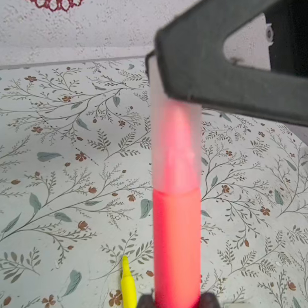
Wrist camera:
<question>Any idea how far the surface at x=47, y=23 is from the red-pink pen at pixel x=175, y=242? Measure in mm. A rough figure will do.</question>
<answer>around 586 mm</answer>
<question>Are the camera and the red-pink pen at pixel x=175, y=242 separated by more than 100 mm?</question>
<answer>no</answer>
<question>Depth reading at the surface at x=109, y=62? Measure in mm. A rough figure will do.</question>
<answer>around 627 mm</answer>
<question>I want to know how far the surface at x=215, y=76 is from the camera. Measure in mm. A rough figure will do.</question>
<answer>around 65 mm</answer>
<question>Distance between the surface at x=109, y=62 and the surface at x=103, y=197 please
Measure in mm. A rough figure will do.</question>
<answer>around 342 mm</answer>
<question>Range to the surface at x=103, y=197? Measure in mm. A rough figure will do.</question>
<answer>around 394 mm</answer>
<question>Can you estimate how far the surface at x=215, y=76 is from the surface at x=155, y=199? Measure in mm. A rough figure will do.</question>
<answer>around 38 mm</answer>
